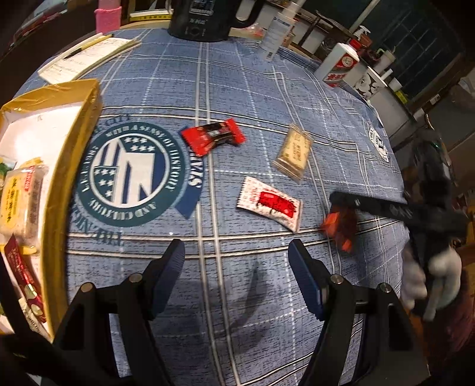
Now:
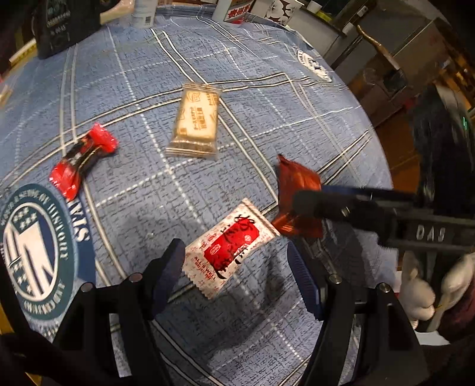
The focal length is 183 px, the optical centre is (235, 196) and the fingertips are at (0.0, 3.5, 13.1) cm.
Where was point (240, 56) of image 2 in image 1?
[330, 118]
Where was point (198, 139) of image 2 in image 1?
[294, 165]
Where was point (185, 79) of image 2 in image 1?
[291, 120]
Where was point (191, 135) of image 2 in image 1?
[290, 160]
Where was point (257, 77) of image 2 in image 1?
[336, 139]
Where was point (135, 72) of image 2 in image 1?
[258, 96]
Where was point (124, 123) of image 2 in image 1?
[247, 130]
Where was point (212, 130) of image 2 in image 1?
[303, 163]
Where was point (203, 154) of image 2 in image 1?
[293, 176]
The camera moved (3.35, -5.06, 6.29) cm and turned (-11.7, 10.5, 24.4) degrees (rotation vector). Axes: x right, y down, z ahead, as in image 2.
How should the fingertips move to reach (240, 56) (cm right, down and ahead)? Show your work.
Same point in image 1: (330, 118)
Lens distortion: too large to triangulate
Estimated depth ~ 21.6 cm
Right of the camera ~ 0.7 cm
Down from the camera ~ -21.0 cm
Offset = (right, down, depth) - fingertips = (0.7, -21.0, 21.6) - (0.0, 3.5, 13.1) = (0.7, -24.5, 8.5) cm
Is that point where the fingertips would close? no
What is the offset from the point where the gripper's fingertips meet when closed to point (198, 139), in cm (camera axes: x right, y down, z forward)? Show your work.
Same point in image 1: (294, 165)
Lens distortion: too large to triangulate
Estimated depth ~ 14.2 cm
Right of the camera ~ -3.0 cm
Down from the camera ~ -4.6 cm
Offset = (right, down, depth) - fingertips = (-3.0, -4.6, 14.2) - (0.0, 3.5, 13.1) = (-3.0, -8.1, 1.1) cm
Is that point where the fingertips would close? no
